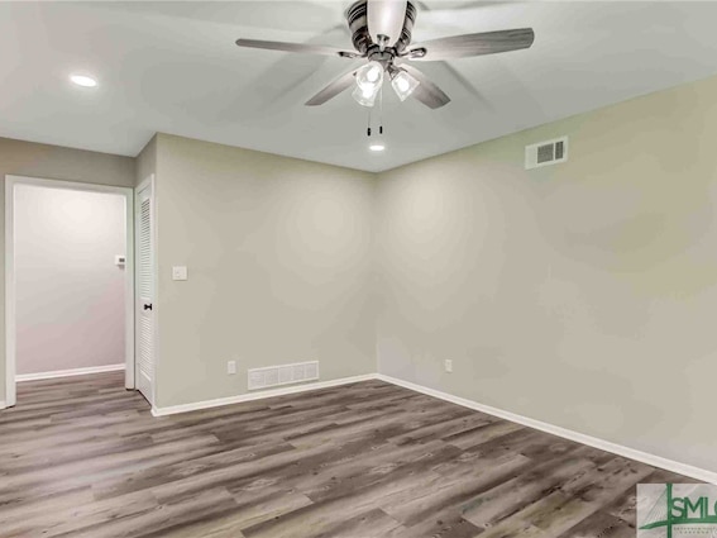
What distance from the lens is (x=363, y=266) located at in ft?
17.2

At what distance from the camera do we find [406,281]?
16.1ft

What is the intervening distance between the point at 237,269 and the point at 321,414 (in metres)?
1.65

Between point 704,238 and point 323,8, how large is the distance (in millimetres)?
2668

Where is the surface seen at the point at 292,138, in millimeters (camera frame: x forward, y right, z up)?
(3976, -609, 1208)

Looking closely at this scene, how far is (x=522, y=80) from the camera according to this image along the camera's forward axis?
2764 millimetres

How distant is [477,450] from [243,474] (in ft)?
5.40

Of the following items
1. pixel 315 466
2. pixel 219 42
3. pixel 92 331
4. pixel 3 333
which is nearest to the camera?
pixel 219 42

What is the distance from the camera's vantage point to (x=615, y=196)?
310cm

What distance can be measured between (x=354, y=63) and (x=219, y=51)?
790 millimetres

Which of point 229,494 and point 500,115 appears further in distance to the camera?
point 500,115

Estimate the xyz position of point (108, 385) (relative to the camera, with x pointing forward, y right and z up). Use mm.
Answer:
(4932, -2871, -1336)

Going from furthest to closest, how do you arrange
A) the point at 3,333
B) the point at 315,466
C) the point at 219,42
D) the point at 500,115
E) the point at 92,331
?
the point at 92,331, the point at 3,333, the point at 500,115, the point at 315,466, the point at 219,42

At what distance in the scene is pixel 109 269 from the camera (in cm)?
578

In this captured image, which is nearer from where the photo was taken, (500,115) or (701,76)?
(701,76)

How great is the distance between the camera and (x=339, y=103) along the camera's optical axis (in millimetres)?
3113

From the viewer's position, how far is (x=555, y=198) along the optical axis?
11.4ft

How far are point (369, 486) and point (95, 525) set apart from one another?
1461 mm

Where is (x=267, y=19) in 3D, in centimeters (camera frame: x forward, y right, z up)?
(213, -45, 124)

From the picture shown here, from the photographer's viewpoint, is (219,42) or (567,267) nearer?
(219,42)

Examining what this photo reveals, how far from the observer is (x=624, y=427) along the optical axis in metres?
3.04

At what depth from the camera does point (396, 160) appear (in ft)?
15.4

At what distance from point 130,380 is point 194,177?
7.90 feet
